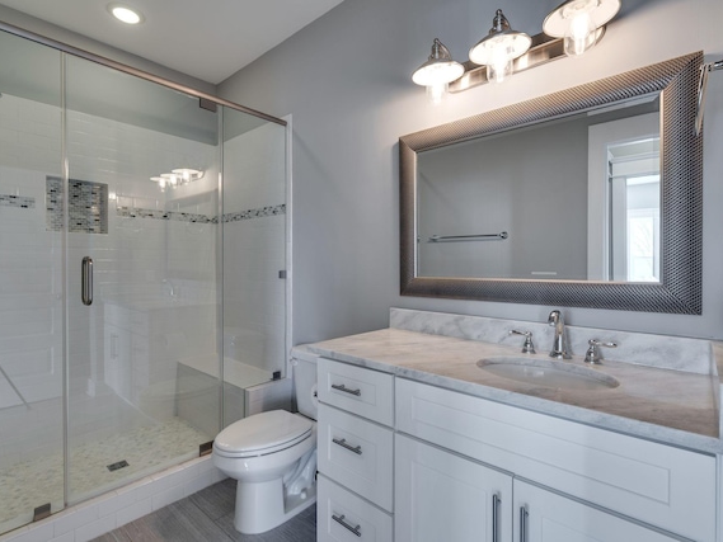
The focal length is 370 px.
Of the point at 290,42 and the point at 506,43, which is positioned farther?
the point at 290,42

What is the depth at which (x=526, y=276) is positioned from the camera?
59.1 inches

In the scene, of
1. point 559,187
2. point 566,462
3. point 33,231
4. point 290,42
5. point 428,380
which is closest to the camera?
point 566,462

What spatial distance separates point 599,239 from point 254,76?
8.45 feet

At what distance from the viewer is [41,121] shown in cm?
213

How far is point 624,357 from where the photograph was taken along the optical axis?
4.06 feet

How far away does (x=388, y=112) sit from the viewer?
6.33 ft

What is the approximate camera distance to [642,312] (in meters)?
1.25

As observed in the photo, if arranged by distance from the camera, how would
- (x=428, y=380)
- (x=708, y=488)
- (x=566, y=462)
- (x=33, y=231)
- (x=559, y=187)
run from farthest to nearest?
(x=33, y=231) > (x=559, y=187) > (x=428, y=380) > (x=566, y=462) > (x=708, y=488)

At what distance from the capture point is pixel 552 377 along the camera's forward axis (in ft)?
4.15

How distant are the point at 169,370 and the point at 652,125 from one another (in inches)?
114

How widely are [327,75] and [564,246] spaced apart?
1.69 meters

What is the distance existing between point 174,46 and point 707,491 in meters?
3.32

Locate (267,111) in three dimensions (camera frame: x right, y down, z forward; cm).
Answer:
(-69, -116, 270)

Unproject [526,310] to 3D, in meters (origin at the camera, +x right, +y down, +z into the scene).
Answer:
(0.65, 0.16, 1.49)

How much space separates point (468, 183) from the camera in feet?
5.50

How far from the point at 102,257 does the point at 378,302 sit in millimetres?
1750

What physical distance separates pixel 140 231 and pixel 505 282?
2.30 meters

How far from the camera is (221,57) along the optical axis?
8.95ft

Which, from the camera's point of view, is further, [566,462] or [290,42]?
[290,42]

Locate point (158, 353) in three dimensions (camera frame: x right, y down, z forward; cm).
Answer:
(-142, 58, 257)

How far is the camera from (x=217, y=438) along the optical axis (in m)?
1.67

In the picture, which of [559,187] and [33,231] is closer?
[559,187]
